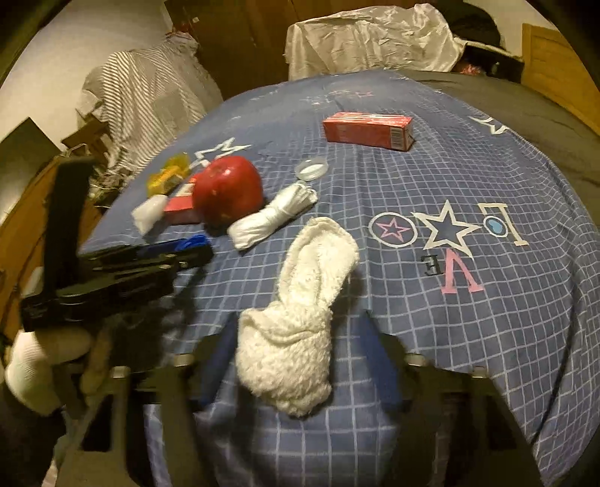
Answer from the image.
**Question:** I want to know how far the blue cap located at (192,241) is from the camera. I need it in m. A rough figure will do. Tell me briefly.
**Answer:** That's 0.19 metres.

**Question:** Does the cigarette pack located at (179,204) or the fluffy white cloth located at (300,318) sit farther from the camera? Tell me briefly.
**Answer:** The cigarette pack is more distant.

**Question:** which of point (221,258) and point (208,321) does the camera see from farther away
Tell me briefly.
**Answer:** Farther: point (221,258)

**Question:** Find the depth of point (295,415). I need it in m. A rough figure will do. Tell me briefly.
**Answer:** 0.10 metres or so.

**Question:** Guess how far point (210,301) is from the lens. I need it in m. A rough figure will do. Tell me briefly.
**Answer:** The depth is 0.17 metres.

